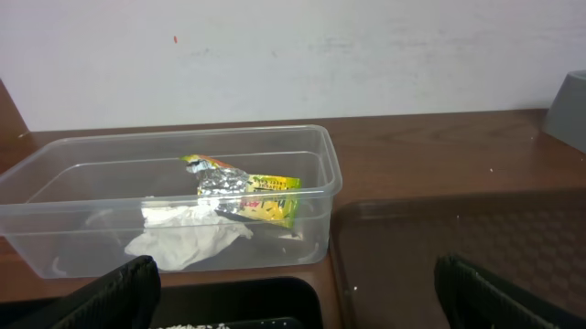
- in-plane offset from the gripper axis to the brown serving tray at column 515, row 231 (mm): right 243, down 136
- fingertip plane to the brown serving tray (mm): 189
